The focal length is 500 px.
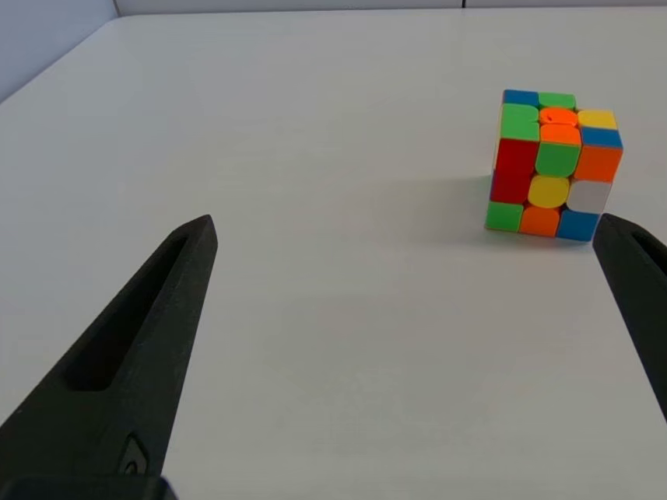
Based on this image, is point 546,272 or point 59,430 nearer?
point 59,430

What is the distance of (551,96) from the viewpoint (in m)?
0.256

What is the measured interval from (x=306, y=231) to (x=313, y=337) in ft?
0.248

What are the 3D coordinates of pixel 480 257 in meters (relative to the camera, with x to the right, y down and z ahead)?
(0.075, 0.004, 0.252)

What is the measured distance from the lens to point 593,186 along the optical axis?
0.749 ft

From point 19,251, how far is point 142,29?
374mm

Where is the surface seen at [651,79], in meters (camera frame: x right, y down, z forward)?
(0.266, -0.143, 0.397)

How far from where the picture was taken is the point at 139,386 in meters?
0.078

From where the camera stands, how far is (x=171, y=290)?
0.310 ft

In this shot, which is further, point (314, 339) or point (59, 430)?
point (314, 339)

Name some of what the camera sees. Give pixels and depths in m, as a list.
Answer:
- cube [552,165]: 0.228 m

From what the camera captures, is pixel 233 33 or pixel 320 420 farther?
pixel 233 33

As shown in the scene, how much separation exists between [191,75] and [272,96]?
94mm

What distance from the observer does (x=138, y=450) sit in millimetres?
76

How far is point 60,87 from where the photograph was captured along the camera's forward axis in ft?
1.496

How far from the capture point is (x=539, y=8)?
552 mm

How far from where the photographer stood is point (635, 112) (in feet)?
1.172

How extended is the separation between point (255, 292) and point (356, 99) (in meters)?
0.215
